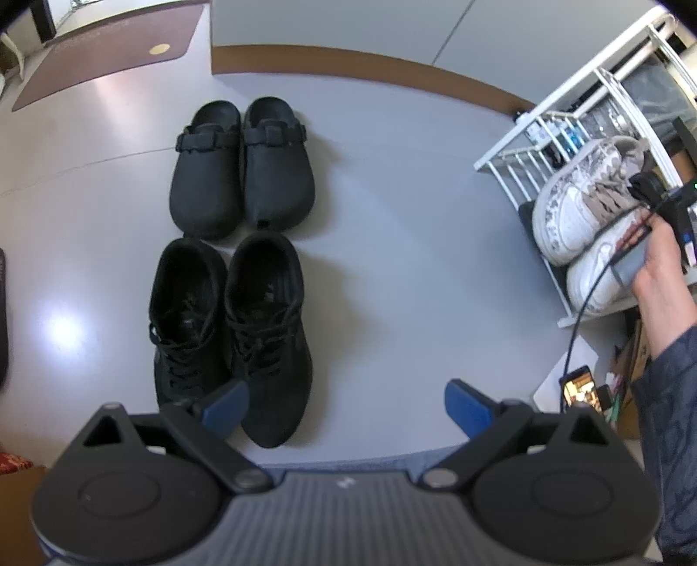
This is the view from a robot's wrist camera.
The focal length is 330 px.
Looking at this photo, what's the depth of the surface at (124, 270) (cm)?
About 42 centimeters.
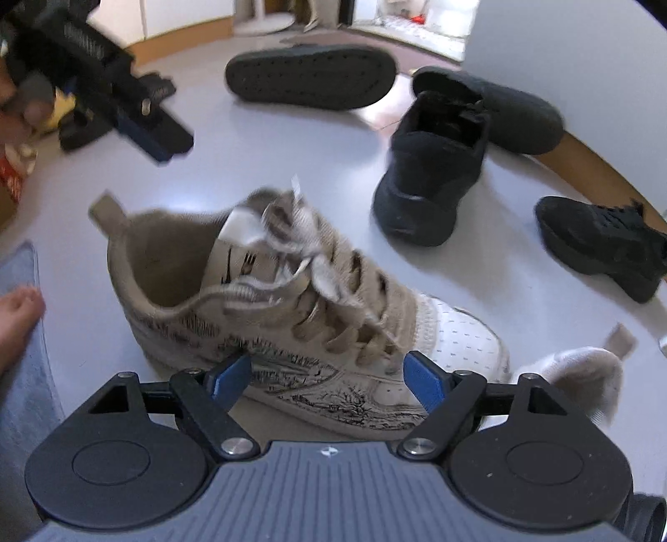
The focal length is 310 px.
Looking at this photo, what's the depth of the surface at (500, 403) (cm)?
About 7 centimeters.
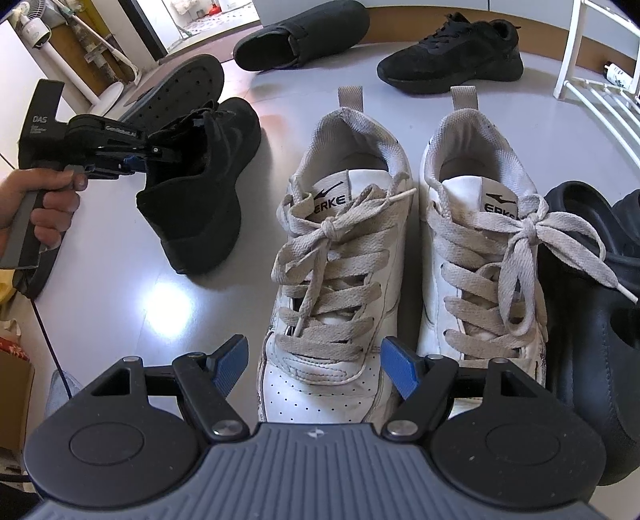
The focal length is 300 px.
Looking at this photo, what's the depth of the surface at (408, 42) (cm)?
About 47 centimeters.
